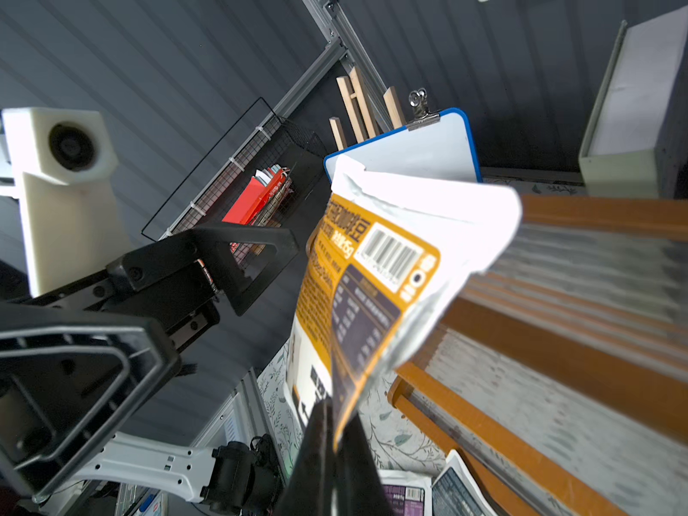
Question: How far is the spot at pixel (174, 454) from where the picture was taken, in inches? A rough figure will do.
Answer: 17 inches

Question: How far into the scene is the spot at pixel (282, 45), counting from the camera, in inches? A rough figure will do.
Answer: 24 inches

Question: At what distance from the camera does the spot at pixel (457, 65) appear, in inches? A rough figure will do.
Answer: 20 inches

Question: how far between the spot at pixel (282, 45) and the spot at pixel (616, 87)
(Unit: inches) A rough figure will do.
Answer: 24 inches

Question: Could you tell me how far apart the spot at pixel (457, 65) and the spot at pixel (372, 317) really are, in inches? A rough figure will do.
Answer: 23 inches

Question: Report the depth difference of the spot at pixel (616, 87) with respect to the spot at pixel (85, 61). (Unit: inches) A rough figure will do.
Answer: -10 inches

